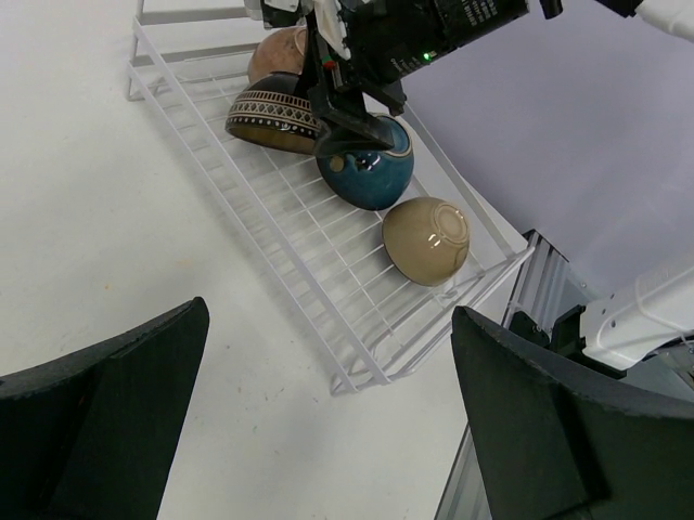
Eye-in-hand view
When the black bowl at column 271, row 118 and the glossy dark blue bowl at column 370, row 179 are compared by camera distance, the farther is the glossy dark blue bowl.
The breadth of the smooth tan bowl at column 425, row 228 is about 10 cm.
